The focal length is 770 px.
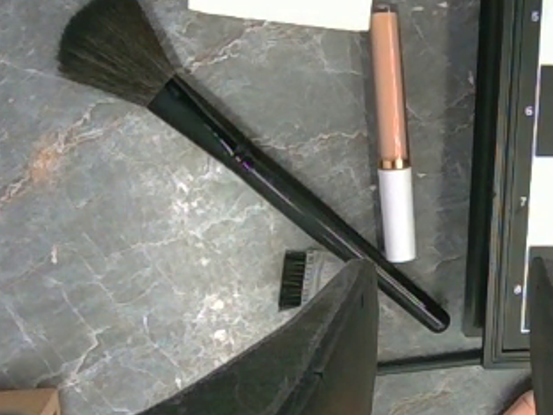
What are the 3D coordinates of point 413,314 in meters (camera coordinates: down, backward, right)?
(0.046, -0.326, 0.059)

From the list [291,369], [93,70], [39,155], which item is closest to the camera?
[291,369]

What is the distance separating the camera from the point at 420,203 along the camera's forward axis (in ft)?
1.063

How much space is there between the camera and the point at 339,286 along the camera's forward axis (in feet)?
0.407

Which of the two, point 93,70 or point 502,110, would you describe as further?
point 93,70

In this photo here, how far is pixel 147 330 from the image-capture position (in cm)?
33.9

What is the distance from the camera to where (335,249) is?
0.319 m

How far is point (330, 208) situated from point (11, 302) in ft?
0.430

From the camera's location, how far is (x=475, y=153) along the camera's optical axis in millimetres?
313

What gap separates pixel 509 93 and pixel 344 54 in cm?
7.2

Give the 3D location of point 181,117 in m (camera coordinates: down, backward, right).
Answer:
(-0.035, -0.310, -0.034)

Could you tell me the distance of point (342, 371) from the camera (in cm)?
10.2

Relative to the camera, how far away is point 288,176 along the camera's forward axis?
31.6 cm

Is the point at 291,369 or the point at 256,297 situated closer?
the point at 291,369

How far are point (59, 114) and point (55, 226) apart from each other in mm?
44

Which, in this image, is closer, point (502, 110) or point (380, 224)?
point (502, 110)

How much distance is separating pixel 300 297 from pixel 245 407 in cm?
25.0

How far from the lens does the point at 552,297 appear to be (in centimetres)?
10.9

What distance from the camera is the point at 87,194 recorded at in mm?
327

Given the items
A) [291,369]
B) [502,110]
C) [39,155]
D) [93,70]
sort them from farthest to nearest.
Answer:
[39,155] → [93,70] → [502,110] → [291,369]

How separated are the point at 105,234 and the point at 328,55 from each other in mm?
114

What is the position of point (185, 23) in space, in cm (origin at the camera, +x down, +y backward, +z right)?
(-7.2, -31.2, -3.4)

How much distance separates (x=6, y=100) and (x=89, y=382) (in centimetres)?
11.8
